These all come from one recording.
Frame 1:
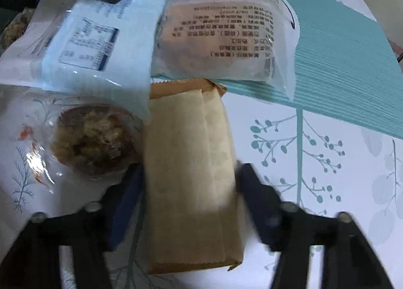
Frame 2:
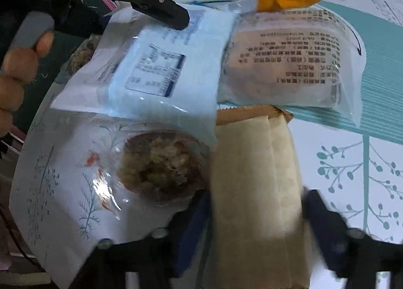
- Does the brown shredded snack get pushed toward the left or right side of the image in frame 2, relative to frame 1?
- right
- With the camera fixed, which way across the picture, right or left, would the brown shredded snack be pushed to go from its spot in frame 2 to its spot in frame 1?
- left
